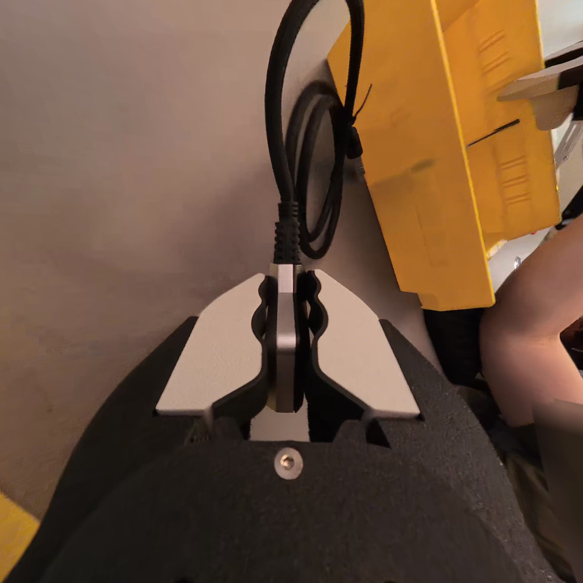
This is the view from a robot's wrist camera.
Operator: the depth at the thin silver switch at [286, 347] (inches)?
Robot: It's 4in away.
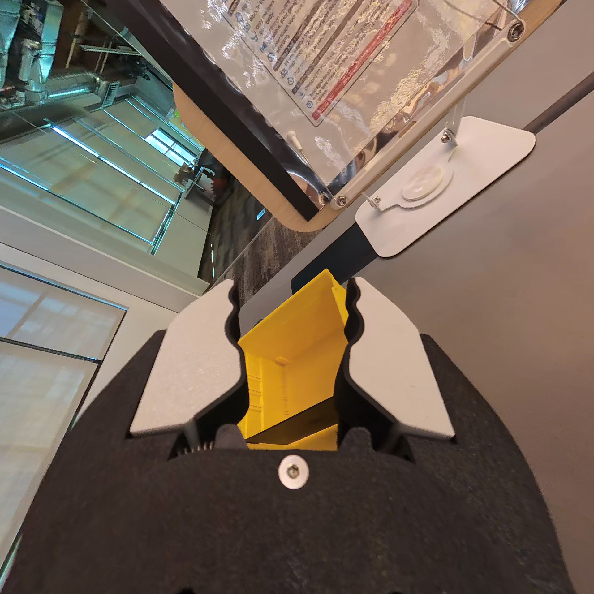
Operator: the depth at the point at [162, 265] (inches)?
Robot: It's 129in away.
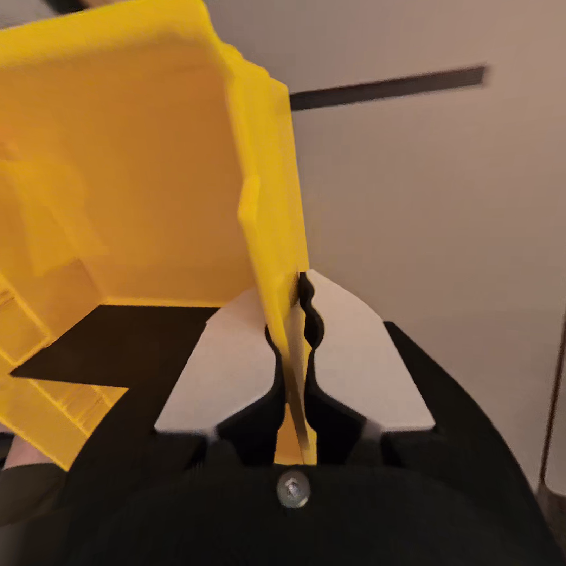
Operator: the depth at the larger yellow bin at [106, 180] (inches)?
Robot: It's 7in away.
